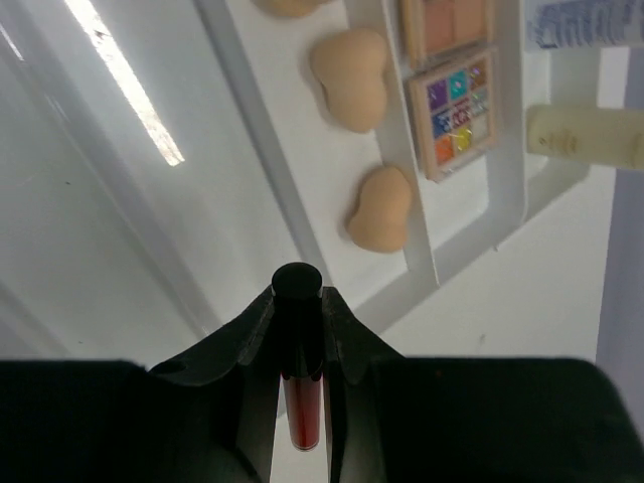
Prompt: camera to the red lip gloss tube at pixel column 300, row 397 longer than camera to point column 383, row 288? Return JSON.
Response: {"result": false}

